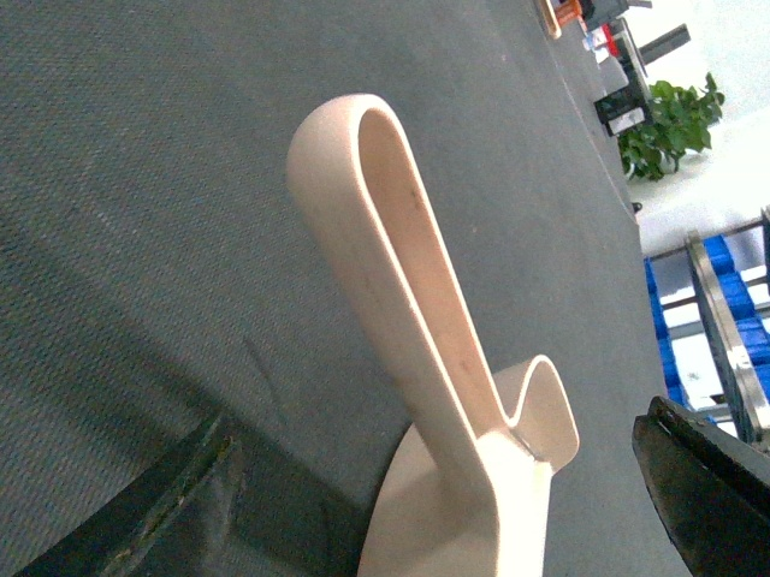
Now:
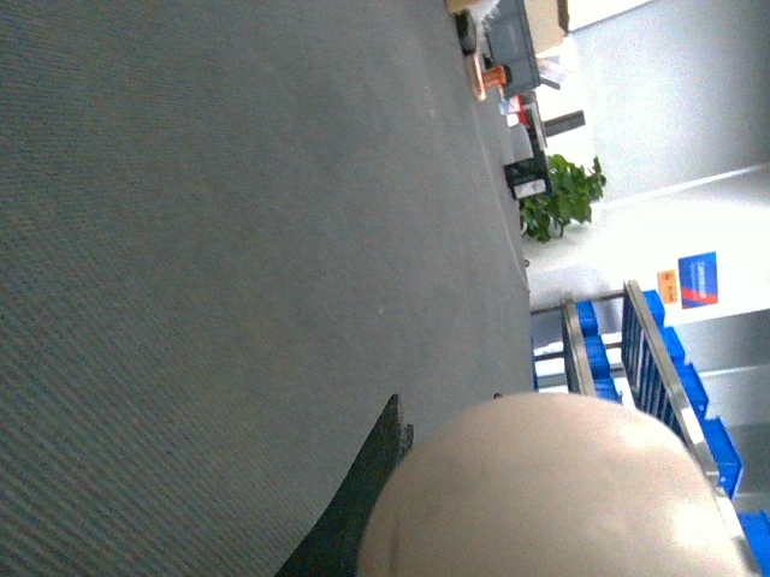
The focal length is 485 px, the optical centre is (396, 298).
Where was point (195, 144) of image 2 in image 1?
[310, 102]
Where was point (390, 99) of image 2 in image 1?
[459, 50]
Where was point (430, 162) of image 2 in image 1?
[506, 104]
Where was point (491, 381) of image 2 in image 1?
[599, 307]
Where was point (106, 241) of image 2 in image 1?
[269, 168]
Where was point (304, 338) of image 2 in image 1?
hidden
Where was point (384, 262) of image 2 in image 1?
[472, 191]
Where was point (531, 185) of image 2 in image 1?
[628, 117]
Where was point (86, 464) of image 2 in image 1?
[282, 303]
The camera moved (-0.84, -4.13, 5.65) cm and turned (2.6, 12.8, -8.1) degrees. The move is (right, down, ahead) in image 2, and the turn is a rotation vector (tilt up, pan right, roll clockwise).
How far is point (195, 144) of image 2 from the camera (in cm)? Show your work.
Match in image 1: (310, 102)
Lens distortion: small
Corrected for the turn = (310, 102) rotated by (-2.6, -12.8, 8.1) degrees = (224, 98)
Parallax in y = 98 - 144 = -46 px
Pixels from centre = 98 - 298 = -200 px
Depth = (focal length × move down - pixels from centre × move ahead) / parallax = (485 × (-4.13) - (-200) × 5.65) / (-46) = (-2003.05 - (-1130)) / (-46) = -873.05 / (-46) = 19.0 cm
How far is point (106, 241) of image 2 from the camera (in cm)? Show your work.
Match in image 1: (269, 168)
Lens distortion: small
Corrected for the turn = (269, 168) rotated by (-2.6, -12.8, 8.1) degrees = (167, 156)
Parallax in y = 156 - 241 = -85 px
Pixels from centre = 156 - 298 = -142 px
Depth = (focal length × move down - pixels from centre × move ahead) / parallax = (485 × (-4.13) - (-142) × 5.65) / (-85) = (-2003.05 - (-802.3)) / (-85) = -1200.75 / (-85) = 14.1 cm
